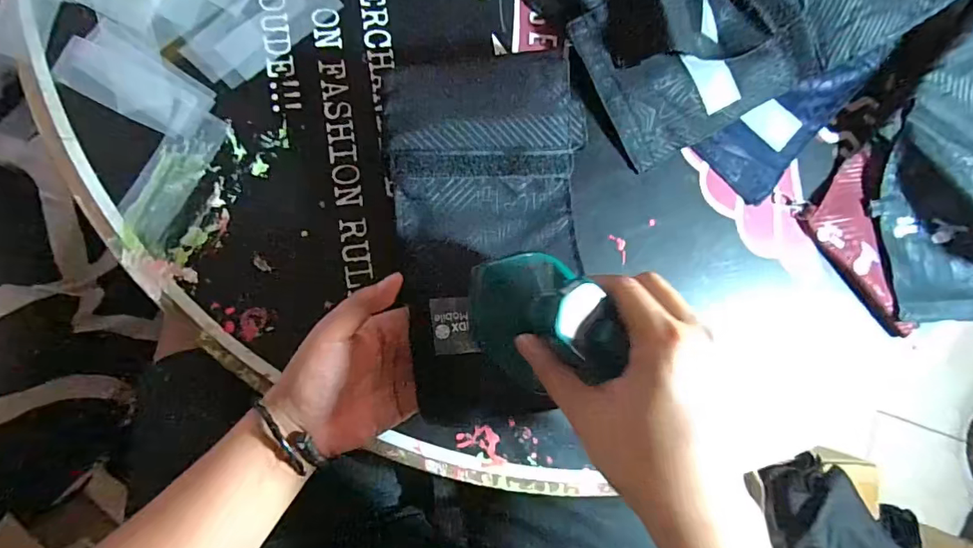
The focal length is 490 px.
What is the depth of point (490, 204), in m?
0.36
